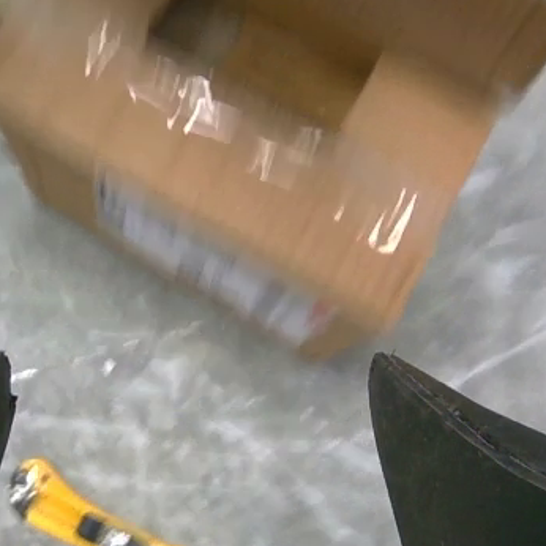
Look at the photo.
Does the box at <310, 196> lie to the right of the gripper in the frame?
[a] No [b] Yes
b
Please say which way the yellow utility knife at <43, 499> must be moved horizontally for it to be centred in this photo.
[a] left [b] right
b
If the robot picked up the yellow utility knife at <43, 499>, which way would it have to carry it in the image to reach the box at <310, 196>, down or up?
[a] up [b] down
a
